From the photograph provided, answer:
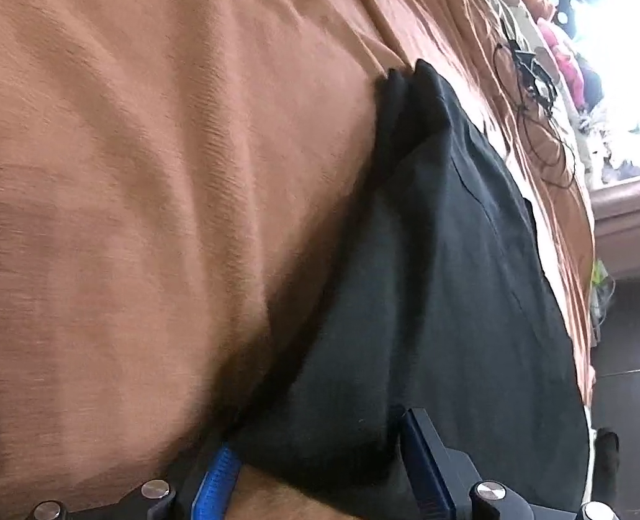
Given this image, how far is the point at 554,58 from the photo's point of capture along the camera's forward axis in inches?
50.36

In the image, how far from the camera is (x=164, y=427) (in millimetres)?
82

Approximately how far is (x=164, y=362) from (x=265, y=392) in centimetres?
3.3

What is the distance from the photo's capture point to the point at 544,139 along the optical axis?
728mm

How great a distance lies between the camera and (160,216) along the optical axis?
98 mm

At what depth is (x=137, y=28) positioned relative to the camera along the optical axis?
0.11 m

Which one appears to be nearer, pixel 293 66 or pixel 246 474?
pixel 246 474

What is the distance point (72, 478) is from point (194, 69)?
13.2 cm

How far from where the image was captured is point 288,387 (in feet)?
0.34

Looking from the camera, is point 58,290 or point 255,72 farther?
point 255,72

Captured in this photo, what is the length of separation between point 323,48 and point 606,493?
2.635 feet

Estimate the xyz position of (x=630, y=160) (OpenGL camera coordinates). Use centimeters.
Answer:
(171.1, 63.8, -156.0)

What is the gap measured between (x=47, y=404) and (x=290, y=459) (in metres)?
0.07

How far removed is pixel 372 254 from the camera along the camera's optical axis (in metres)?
0.15

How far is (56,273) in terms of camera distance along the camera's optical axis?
0.242ft

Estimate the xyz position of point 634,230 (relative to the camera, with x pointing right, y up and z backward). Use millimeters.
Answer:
(1571, 220, -1438)
